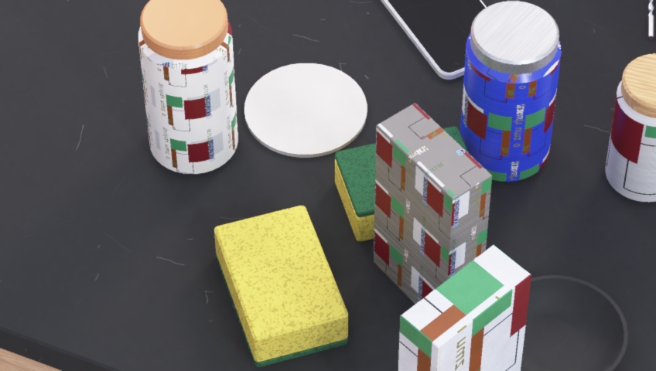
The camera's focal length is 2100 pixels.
Is the jar near <189, 83> more than 0.89 m from where the picture was taken? (yes/no) -> yes
What distance separates the sponge near <281, 286> from the camera? -> 1.59 m.
What distance separates the box near <426, 203> from the jar near <189, 83>? -> I get 0.22 m.
What is the distance between the camera and the box near <426, 203>? -> The camera is 1.52 m from the box near <426, 203>.
What's the depth of the surface at <310, 285> in this frame? -> Maybe 1.59 m.
